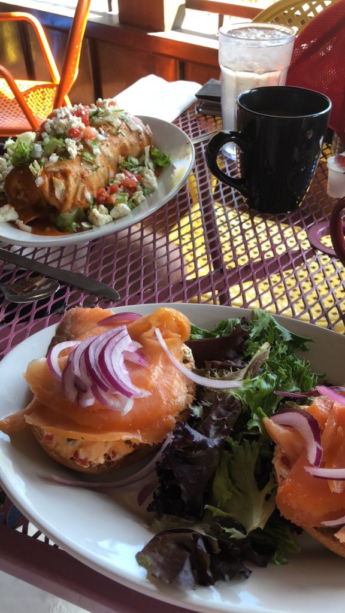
Estimate the true distance between the red onion slice located at (121, 482) and the salad greens on plate located at (227, 460).
=> 68 mm
Could you work out the distance between the white paper napkin located at (157, 97) and the glass of iced water located at (250, 62)?
=> 214 mm
The glass of iced water located at (250, 62): how much farther than the red onion slice located at (121, 482)?
=> 263 mm
For this image, determine the depth of the black coffee mug.
=> 563 mm
I'm wondering how far the point at (203, 268) is from the black coffee mug located at (274, 145).
=> 116 mm
